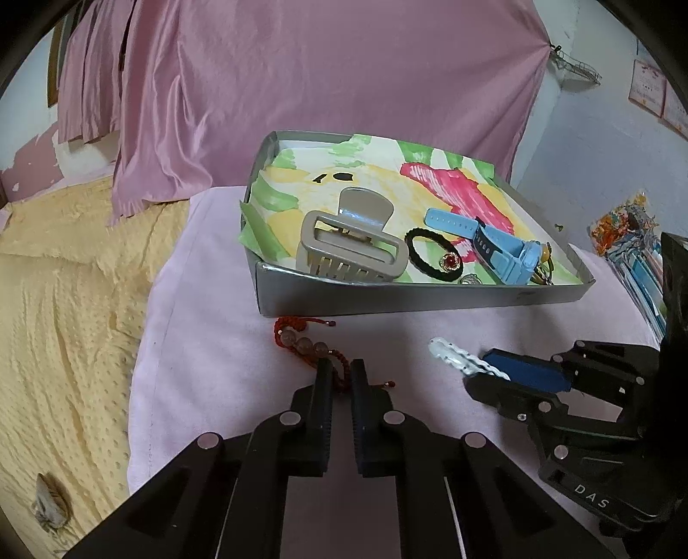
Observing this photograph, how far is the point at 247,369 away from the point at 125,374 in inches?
12.94

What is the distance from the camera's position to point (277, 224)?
0.175 metres

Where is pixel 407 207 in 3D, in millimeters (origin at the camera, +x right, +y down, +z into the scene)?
(67, -91, 244)

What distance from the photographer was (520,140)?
849 millimetres

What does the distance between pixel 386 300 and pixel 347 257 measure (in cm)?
3.1

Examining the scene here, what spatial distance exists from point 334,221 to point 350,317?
0.181ft

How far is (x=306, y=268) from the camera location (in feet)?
0.467

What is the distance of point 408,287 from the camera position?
0.422ft

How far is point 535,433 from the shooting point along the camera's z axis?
84 millimetres

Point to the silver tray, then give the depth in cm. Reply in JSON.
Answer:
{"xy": [430, 297], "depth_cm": 14.3}

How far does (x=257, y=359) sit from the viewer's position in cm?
12.4

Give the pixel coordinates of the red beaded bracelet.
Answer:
(311, 349)

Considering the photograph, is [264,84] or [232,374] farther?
[264,84]

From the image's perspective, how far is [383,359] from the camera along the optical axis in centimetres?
13.6

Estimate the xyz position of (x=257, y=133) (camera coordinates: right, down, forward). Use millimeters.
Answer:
(-258, -517, 679)

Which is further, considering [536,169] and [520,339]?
[536,169]

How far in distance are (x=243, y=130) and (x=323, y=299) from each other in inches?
30.89

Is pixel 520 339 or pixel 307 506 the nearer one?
pixel 307 506

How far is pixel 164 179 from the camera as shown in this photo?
1.778 feet
